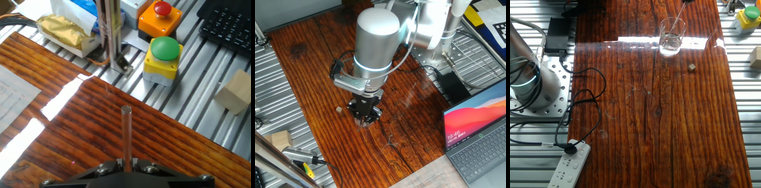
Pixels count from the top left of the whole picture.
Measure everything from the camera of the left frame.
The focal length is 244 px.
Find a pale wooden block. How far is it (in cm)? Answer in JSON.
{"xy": [239, 90], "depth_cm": 49.2}
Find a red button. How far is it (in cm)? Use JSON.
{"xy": [160, 19], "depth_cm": 55.7}
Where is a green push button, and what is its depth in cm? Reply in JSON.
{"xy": [163, 57], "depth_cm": 48.9}
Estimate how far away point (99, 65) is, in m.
0.574
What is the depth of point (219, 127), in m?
0.516
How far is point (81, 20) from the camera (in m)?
0.527
